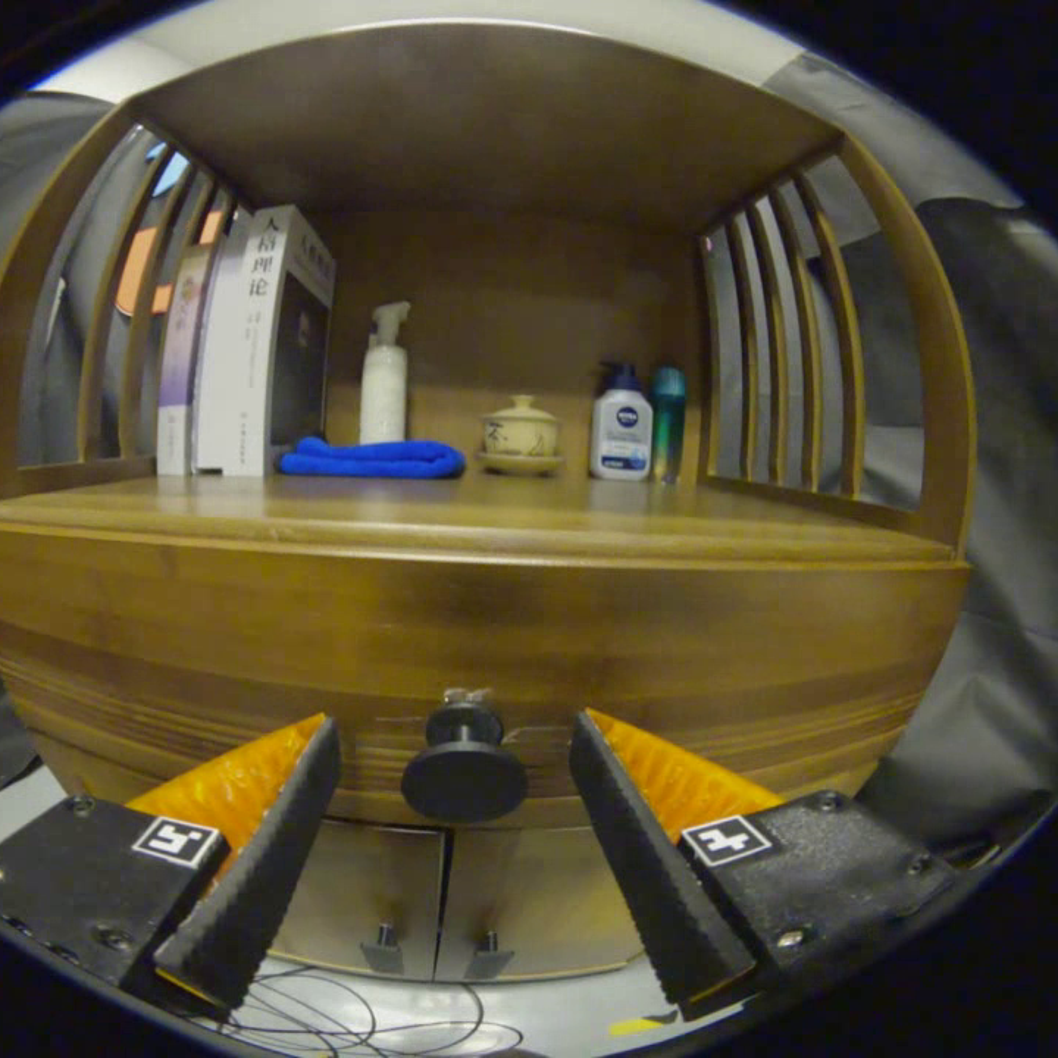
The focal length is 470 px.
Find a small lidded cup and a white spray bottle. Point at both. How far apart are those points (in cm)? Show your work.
Small lidded cup: at (522, 434), depth ≈ 40.5 cm
White spray bottle: at (387, 379), depth ≈ 42.6 cm
Offset across the image ≈ 14.2 cm
Depth offset = 42.6 - 40.5 = 2.1 cm
Straight-line distance = √(offset across the image² + depth offset²) = √(14.2² + 2.1²) = 14.4 cm
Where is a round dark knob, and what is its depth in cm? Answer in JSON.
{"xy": [465, 767], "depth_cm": 11.6}
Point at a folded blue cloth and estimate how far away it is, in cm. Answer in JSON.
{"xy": [372, 459], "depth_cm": 34.3}
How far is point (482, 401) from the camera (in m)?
0.475
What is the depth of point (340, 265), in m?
0.435
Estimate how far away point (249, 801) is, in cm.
8.7
